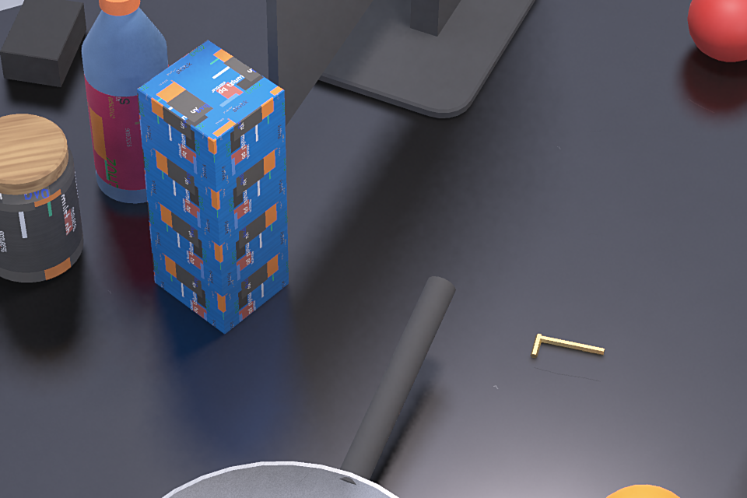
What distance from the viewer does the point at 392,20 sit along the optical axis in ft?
5.980

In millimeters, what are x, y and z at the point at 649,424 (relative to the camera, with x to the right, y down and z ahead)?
(198, 126, 1552)

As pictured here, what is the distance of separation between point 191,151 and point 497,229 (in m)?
0.301

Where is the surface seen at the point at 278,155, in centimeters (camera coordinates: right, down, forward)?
(-6.7, -6.6, 152.6)

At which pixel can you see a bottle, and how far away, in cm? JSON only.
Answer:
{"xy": [113, 96], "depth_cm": 160.5}

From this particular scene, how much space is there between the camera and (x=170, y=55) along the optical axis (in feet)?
5.920

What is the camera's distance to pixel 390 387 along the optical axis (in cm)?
149.7

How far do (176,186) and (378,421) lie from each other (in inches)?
8.67

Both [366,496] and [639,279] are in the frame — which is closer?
[366,496]

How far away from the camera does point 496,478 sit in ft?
4.980

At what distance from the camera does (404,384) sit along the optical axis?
150.1 cm

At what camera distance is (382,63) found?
70.36 inches

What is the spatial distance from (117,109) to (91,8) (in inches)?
9.98

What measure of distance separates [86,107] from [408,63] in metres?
0.267

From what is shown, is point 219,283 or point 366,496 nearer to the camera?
point 366,496

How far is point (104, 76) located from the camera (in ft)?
5.225

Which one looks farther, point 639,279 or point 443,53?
point 443,53

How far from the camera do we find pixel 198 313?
1.613m
